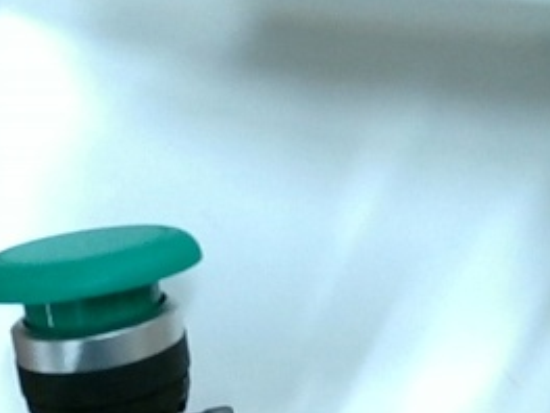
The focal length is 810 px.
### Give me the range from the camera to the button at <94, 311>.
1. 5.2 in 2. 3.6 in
1

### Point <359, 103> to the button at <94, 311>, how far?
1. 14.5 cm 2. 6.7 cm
1

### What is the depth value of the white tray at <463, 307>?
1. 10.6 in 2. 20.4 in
1

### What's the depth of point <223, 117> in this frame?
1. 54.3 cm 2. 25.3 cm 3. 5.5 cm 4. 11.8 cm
2

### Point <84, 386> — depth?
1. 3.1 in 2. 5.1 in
2

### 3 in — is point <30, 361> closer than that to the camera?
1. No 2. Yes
1

